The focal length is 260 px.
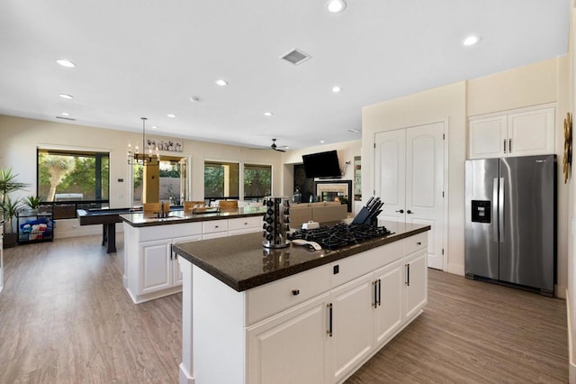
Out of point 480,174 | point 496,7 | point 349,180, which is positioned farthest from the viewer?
point 349,180

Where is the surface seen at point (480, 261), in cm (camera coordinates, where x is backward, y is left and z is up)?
(-342, -253, -92)

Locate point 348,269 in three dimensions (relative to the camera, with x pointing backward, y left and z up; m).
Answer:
(-1.64, -0.38, -0.49)

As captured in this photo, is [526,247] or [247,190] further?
[247,190]

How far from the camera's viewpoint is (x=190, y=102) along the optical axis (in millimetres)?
4586

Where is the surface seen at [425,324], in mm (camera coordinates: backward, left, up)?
(-2400, -1269, -1219)

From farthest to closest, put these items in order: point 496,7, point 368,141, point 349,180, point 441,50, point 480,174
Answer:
point 349,180, point 368,141, point 480,174, point 441,50, point 496,7

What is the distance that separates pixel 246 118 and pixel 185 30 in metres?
3.25

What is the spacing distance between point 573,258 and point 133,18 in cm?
379

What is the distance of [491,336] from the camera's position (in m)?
2.20

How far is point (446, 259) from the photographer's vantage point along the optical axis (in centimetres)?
382

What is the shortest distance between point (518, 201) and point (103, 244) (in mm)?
7153

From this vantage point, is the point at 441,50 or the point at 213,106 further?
the point at 213,106

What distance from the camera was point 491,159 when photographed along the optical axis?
10.9 ft

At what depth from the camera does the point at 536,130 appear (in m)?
3.17

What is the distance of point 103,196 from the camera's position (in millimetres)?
6910

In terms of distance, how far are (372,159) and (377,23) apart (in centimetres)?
261

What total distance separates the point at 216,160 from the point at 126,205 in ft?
9.82

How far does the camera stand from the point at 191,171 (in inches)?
320

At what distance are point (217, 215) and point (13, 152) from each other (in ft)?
18.9

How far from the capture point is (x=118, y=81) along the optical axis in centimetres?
367

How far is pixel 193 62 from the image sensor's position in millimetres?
3119

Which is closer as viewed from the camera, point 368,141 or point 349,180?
point 368,141
